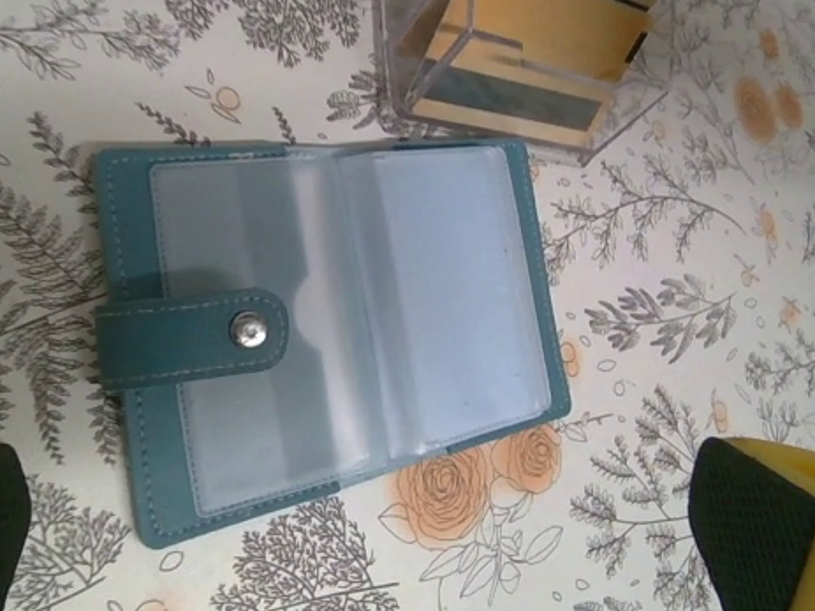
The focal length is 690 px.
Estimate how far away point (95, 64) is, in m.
0.192
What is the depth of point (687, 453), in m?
0.290
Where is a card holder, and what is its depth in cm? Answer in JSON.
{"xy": [386, 270], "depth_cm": 21.5}
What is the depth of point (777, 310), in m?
0.350
